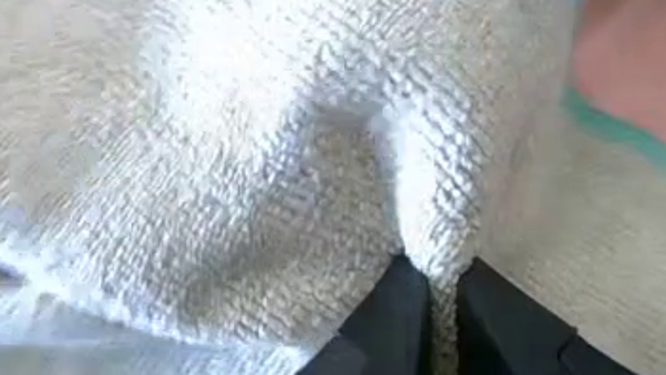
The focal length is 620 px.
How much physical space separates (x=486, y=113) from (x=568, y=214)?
0.047 meters

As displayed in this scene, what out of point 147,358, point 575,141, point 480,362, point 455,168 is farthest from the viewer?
point 575,141

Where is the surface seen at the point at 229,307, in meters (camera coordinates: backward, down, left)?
(-0.109, 0.021, 0.018)

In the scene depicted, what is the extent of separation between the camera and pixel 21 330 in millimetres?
120

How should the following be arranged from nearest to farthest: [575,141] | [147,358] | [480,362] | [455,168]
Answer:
1. [480,362]
2. [455,168]
3. [147,358]
4. [575,141]

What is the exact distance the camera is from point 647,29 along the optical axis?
147 millimetres

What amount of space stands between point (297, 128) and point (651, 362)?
0.295 ft

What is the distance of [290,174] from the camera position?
0.349 ft

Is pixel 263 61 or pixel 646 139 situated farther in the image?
pixel 646 139

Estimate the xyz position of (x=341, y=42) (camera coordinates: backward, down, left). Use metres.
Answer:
(-0.104, -0.025, -0.002)

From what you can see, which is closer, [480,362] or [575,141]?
[480,362]

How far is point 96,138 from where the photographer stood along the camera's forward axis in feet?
0.382

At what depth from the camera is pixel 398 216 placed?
10.5cm

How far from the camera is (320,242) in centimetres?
10.8

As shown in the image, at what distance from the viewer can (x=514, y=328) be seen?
7.5cm

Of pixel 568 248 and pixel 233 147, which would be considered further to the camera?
pixel 568 248

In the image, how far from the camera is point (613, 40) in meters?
0.149

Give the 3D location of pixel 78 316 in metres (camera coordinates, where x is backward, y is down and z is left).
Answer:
(-0.117, 0.024, 0.046)

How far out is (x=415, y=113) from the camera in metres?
0.101

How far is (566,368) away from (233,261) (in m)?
0.061

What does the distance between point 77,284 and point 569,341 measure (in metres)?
0.083

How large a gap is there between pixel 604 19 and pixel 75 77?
12.2 cm
